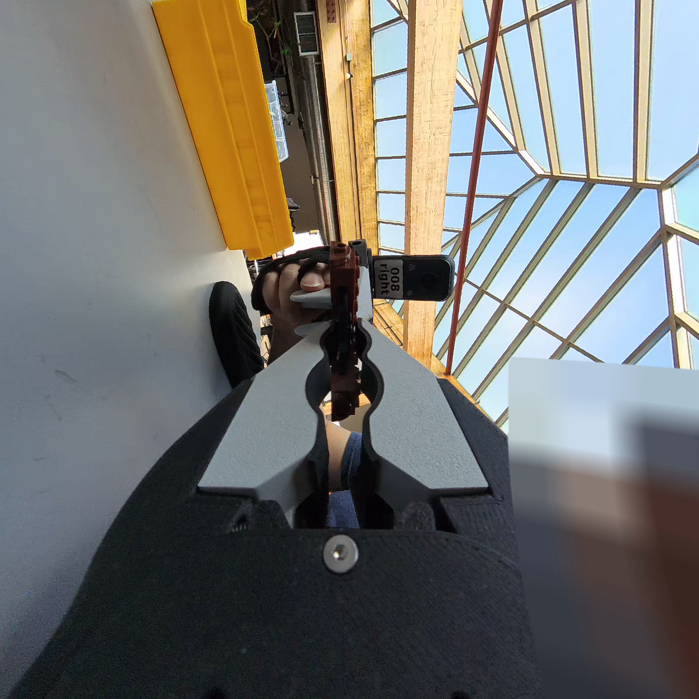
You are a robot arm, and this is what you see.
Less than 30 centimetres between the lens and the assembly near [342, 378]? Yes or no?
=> Yes.
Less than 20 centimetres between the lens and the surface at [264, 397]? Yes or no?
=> Yes.
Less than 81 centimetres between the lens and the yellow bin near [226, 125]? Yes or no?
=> Yes.
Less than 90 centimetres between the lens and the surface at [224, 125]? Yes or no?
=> Yes.
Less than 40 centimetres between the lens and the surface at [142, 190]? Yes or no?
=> Yes.
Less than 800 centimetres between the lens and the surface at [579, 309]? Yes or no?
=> Yes.
